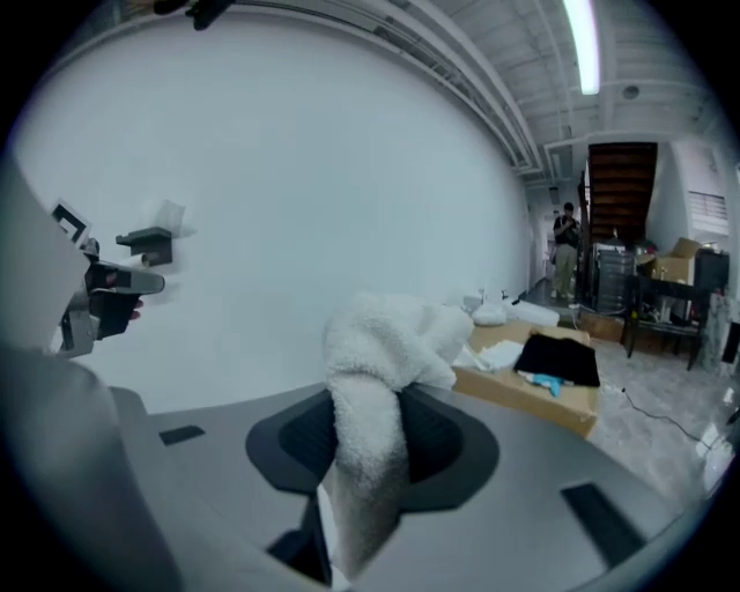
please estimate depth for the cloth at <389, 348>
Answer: 9.2 centimeters
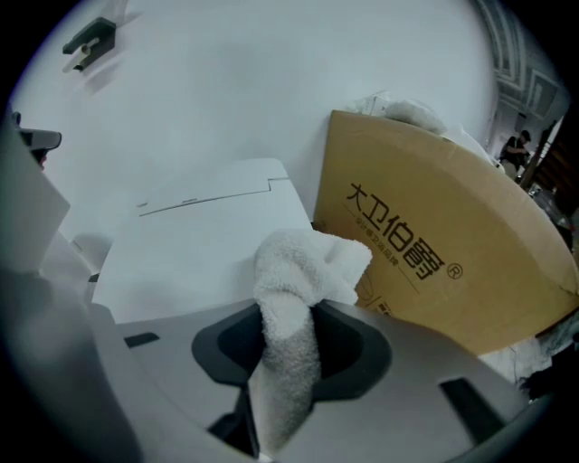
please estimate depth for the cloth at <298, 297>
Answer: 8.4 centimeters
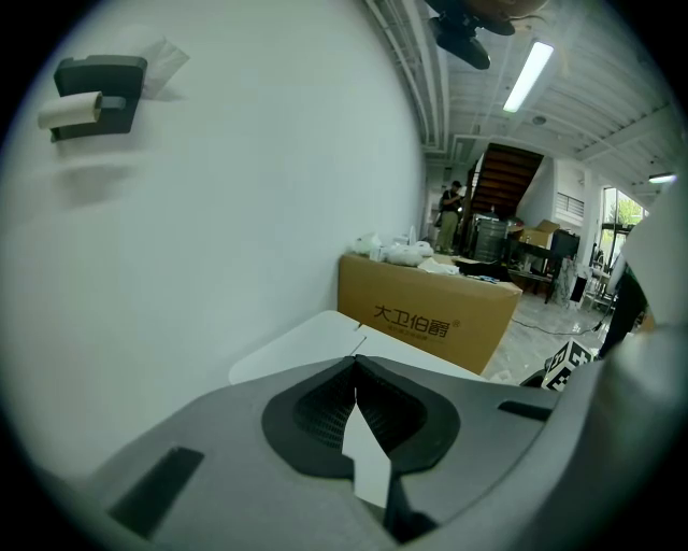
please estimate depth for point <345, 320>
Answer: 54.6 centimeters
